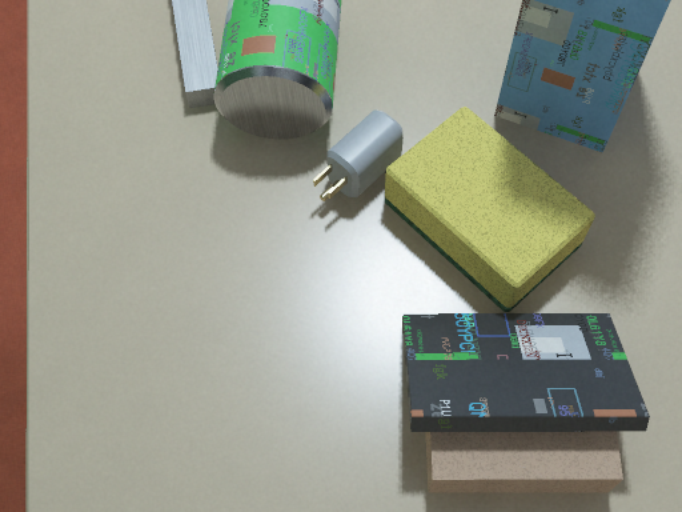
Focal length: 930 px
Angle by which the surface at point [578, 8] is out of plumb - 0°
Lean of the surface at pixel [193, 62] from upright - 90°
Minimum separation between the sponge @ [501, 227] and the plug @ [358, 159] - 1.0 centimetres
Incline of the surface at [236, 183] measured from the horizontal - 0°
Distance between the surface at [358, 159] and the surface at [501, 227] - 9.5 centimetres
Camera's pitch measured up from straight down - 27°
